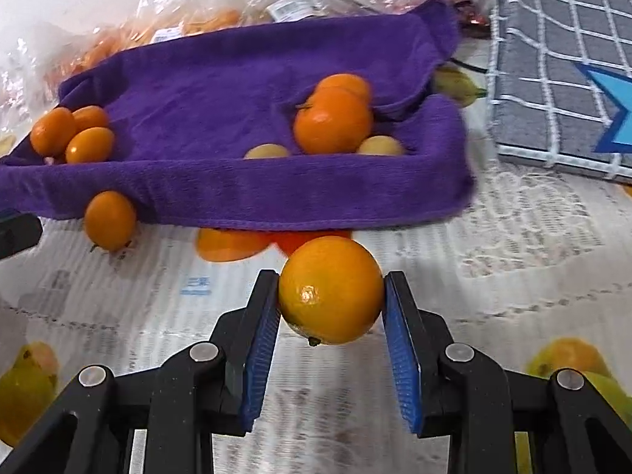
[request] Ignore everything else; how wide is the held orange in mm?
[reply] 32mm
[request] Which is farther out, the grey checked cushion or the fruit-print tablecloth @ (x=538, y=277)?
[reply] The grey checked cushion
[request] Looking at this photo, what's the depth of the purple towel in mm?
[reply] 273mm
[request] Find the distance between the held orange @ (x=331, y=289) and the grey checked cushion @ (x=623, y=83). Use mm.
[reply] 266mm
